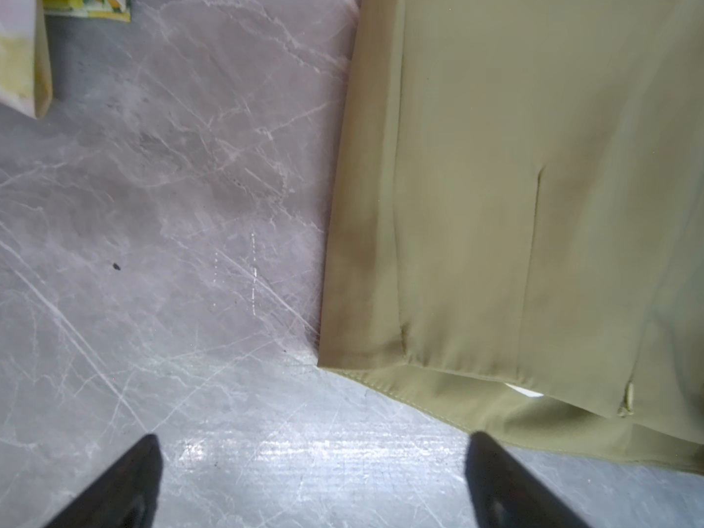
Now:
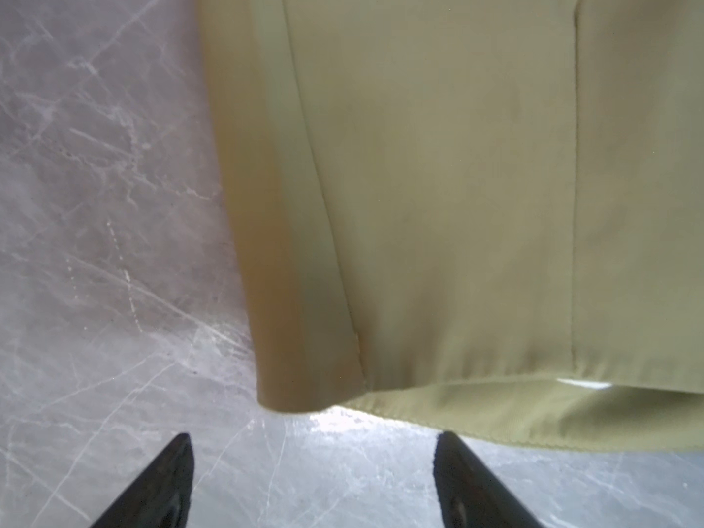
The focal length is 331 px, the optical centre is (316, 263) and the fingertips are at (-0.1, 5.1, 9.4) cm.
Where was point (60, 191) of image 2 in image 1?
[226, 206]
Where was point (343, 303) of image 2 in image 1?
[396, 306]
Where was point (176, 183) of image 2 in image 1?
[305, 218]
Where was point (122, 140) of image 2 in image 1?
[277, 183]
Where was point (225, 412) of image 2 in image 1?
[299, 384]
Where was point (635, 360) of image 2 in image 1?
[549, 380]
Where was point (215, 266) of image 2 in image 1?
[317, 277]
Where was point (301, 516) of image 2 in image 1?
[336, 476]
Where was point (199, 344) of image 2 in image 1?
[293, 330]
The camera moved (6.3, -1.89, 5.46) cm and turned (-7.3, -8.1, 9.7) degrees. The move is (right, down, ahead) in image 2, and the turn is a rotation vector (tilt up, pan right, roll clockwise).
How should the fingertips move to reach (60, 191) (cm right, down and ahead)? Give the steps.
Same point in image 1: (226, 206)
Lens distortion: small
With the camera's turn undone = (226, 206) rotated by (7.3, 8.1, -9.7) degrees = (261, 176)
Shift in x = 261 − 60 = 201 px
Pixels from centre = 261 − 316 = -55 px
Depth = (focal length × move right − pixels from centre × move ahead) / shift = (331 × 6.3 − (-55) × 5.46) / 201 = (2085.3 − (-300.3)) / 201 = 2385.6 / 201 = 11.9 cm
Right of the camera ≈ -9.2 cm
Down from the camera ≈ -2.4 cm
Offset = (right, down, depth) − fingertips = (-9.2, -2.4, 11.9) − (-0.1, 5.1, 9.4) = (-9.1, -7.5, 2.5) cm
Between the fingers? no
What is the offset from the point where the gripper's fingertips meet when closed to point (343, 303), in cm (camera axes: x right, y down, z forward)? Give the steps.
Same point in image 1: (396, 306)
Lens distortion: small
With the camera's turn undone = (396, 306) rotated by (7.3, 8.1, -9.7) degrees = (450, 246)
Shift in x = 450 − 343 = 107 px
Pixels from centre = 450 − 316 = 134 px
Depth = (focal length × move right − pixels from centre × move ahead) / shift = (331 × 6.3 − 134 × 5.46) / 107 = (2085.3 − 731.64) / 107 = 1353.66 / 107 = 12.7 cm
Right of the camera = (x − centre x) × depth / focal length = (343 − 316) × 12.7 / 331 = 1.0 cm
Down from the camera = (y − centre y) × depth / focal length = (303 − 263) × 12.7 / 331 = 1.5 cm
Offset = (right, down, depth) − fingertips = (1.0, 1.5, 12.7) − (-0.1, 5.1, 9.4) = (1.1, -3.6, 3.3) cm
Between the fingers? no
